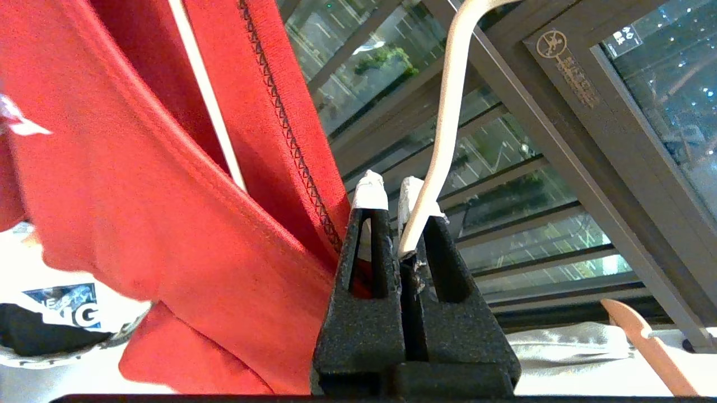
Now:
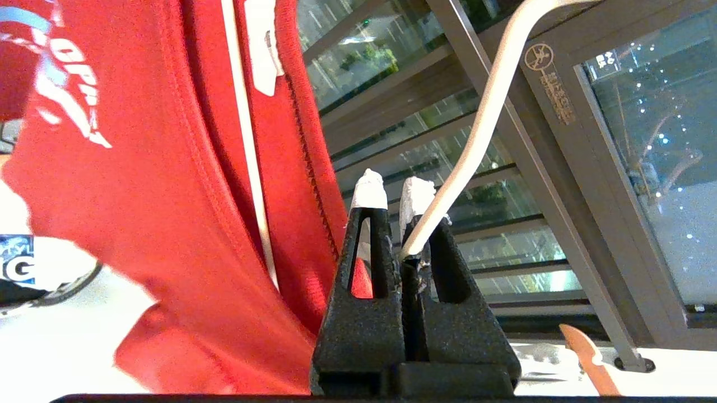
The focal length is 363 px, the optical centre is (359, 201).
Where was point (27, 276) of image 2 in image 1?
[94, 321]
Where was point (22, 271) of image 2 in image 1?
[89, 317]
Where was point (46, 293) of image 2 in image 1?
[111, 335]
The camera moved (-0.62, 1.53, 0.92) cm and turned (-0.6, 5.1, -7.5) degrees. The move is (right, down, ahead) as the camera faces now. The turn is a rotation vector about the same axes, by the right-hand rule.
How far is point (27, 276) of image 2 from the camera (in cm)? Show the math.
In image 1: (94, 321)
Lens distortion: small
With the camera's turn undone = (94, 321) rotated by (0.6, -5.1, 7.5) degrees = (27, 285)
Shift in y = 285 - 276 = 9 px, too small to triangulate
Estimated depth: about 56.6 cm
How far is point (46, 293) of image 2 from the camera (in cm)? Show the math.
In image 1: (111, 335)
Lens distortion: small
With the camera's turn undone = (111, 335) rotated by (0.6, -5.1, 7.5) degrees = (45, 302)
Shift in y = 302 - 293 = 9 px, too small to triangulate
Estimated depth: about 57.9 cm
